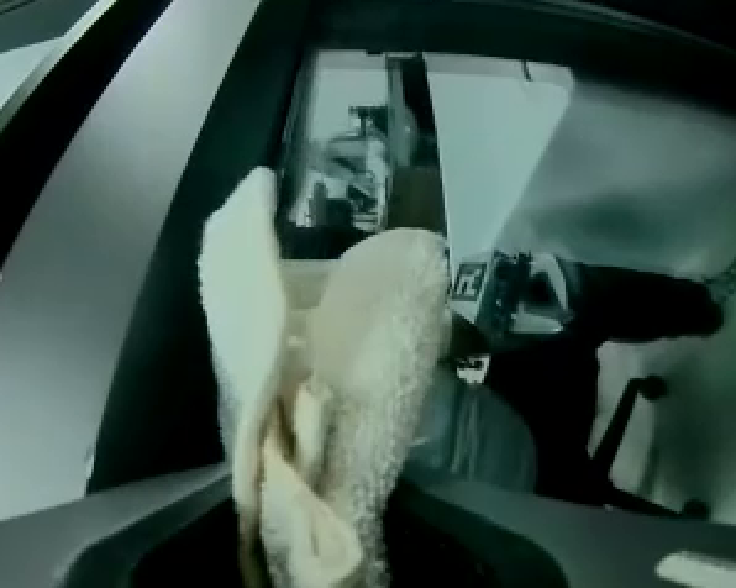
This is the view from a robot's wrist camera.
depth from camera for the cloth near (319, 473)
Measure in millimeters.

Around 81 mm.

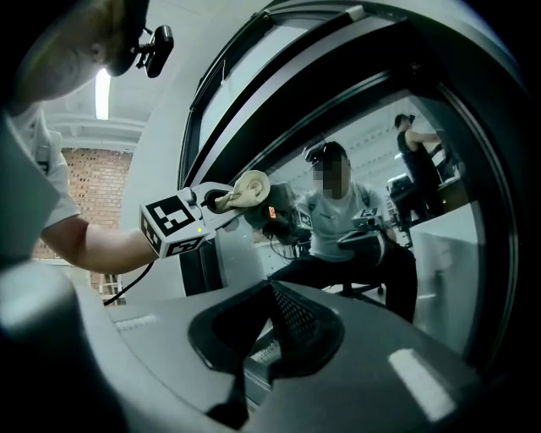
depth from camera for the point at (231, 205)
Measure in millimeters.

Around 215 mm.

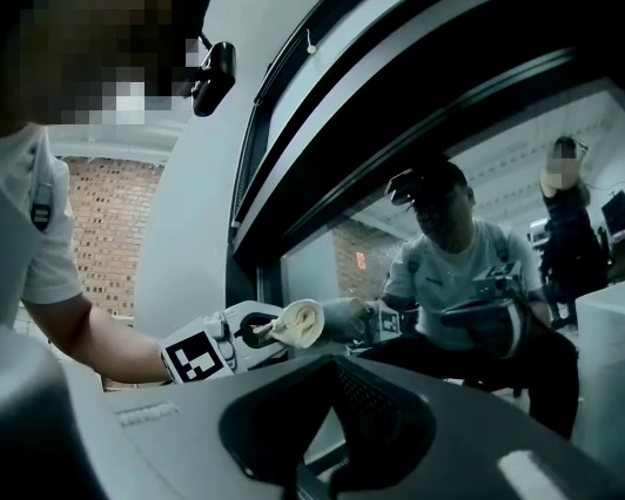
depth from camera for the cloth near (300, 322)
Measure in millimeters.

Around 227 mm.

